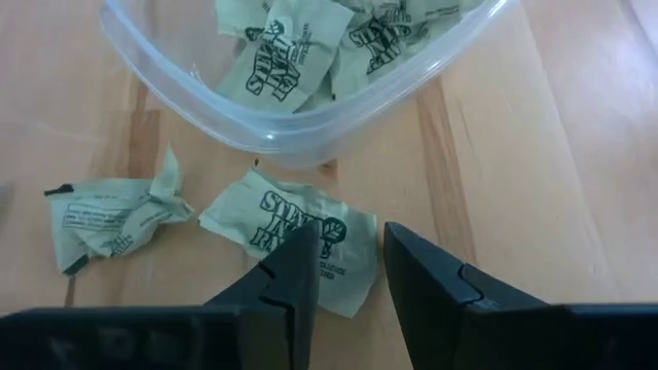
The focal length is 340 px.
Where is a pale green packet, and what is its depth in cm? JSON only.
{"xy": [110, 211], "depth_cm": 10.2}
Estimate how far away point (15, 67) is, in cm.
12.9
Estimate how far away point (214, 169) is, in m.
0.117
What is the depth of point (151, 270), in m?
0.105
